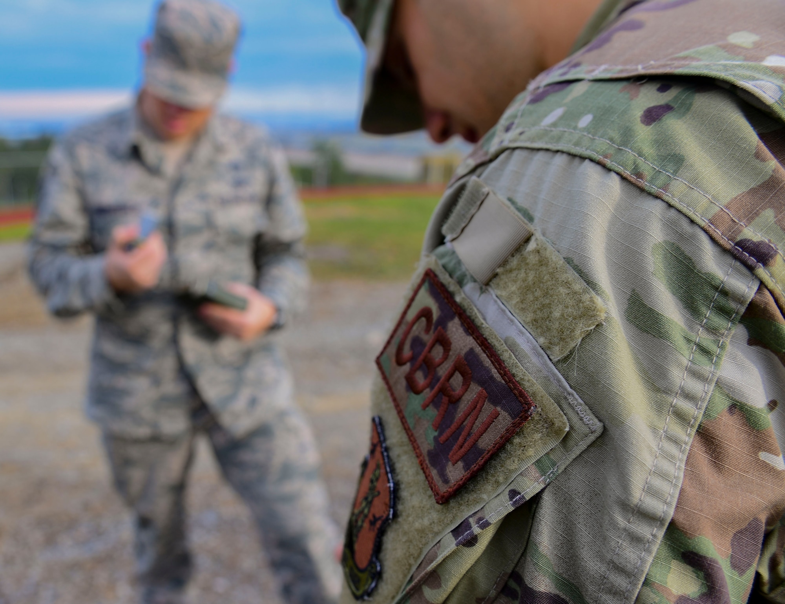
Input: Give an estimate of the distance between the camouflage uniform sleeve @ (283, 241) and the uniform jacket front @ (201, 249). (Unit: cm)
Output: 20.9cm
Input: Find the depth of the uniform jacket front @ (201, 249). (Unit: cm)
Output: About 168.2cm.
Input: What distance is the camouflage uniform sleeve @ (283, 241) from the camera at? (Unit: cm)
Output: Looks like 182.2cm.
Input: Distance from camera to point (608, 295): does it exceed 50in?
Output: No
